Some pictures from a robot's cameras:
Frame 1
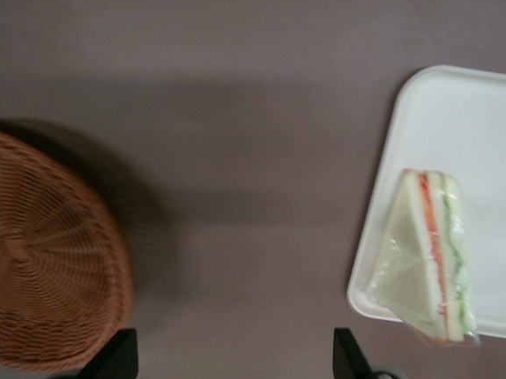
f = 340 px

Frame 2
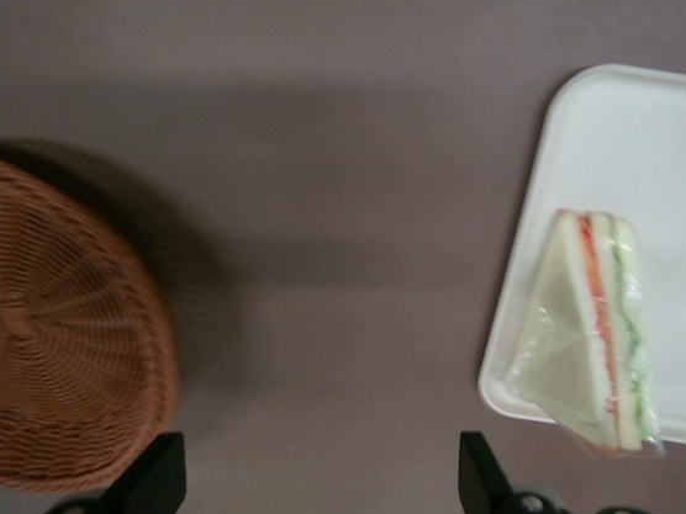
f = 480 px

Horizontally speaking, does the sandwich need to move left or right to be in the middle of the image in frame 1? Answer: left
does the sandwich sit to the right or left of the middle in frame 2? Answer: right
